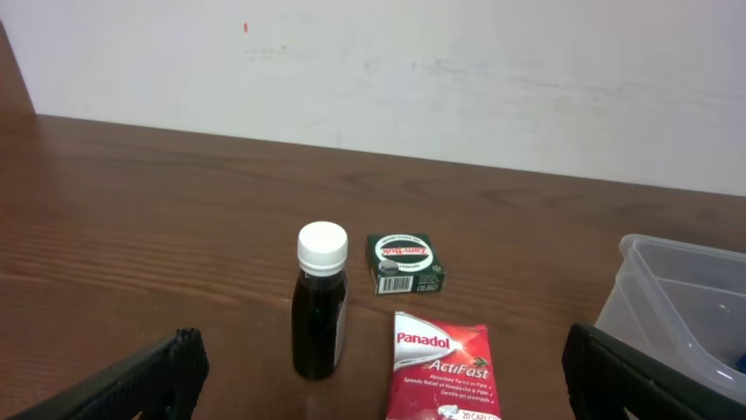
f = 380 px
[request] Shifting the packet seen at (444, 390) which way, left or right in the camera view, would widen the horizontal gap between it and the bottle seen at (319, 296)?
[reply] right
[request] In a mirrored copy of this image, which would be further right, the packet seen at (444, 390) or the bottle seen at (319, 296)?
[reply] the bottle
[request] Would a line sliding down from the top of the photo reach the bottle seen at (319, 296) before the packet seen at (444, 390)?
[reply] yes
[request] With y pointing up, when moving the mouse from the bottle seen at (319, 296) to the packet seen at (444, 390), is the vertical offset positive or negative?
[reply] negative
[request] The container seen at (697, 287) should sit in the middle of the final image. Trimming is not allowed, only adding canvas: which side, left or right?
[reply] right
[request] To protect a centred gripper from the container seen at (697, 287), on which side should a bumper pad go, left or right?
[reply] right
